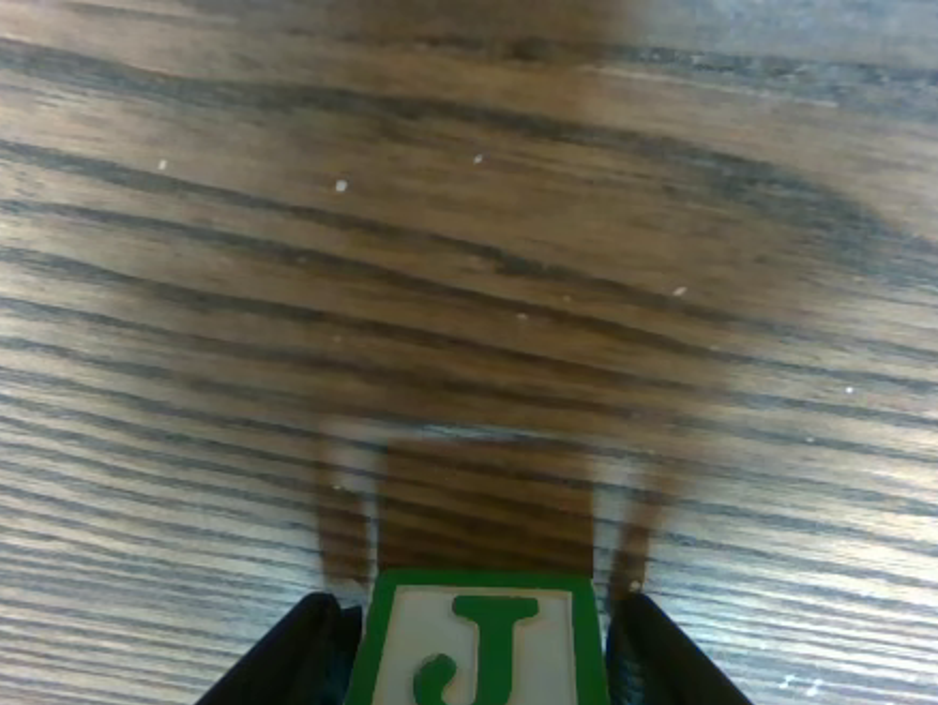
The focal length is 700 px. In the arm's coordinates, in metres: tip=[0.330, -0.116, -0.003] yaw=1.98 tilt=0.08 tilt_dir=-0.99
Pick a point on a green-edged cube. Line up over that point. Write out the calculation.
Green-edged cube: pixel (478, 695)
Spot straight below the gripper: (454, 605)
Error right in the picture ≈ 0.005 m
Error up in the picture ≈ 0.006 m (as if seen from straight overhead; perspective puts the point's pixel below the landing spot)
Picture right, in the arm's axes = (cos(yaw), sin(yaw)) = (cos(1.98), sin(1.98)) = (-0.398, 0.917)
Picture up, in the arm's axes = (-sin(yaw), cos(yaw)) = (-0.917, -0.398)
Move = error right × picture right + error up × picture up = 0.005 × (-0.398, 0.917) + 0.006 × (-0.917, -0.398) = (-0.007, 0.002) m
Goal = tip + move = (0.330, -0.116) + (-0.007, 0.002) = (0.323, -0.114) m
Distance to move = √((-0.007)² + 0.002²) = 0.007 m
Lined up before moving (within 0.02 m)? 0.007 < 0.02, so yes
